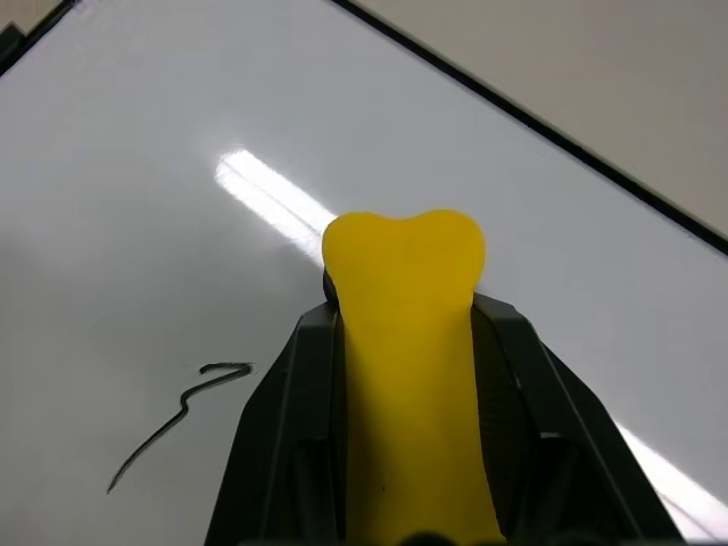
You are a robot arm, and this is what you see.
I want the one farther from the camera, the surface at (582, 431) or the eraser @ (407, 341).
eraser @ (407, 341)
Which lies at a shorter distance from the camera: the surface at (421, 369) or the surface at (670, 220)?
surface at (421, 369)
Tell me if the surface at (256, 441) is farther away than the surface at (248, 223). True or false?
False
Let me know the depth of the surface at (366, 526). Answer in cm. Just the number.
7.8
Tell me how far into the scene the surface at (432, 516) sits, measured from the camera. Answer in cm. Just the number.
7.9
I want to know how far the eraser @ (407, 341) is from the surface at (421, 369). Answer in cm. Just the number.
0.6
